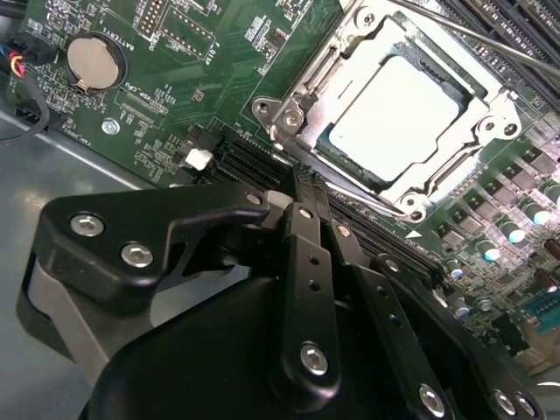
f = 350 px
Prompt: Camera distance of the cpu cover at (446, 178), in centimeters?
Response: around 16 centimeters

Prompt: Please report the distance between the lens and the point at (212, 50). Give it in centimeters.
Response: around 14 centimeters

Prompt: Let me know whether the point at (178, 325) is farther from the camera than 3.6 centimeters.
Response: yes

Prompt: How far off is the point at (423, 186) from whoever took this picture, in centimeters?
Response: around 17 centimeters

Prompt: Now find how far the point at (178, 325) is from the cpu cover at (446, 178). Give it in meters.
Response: around 0.14 meters

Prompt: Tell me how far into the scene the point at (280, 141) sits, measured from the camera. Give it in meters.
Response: around 0.15 meters

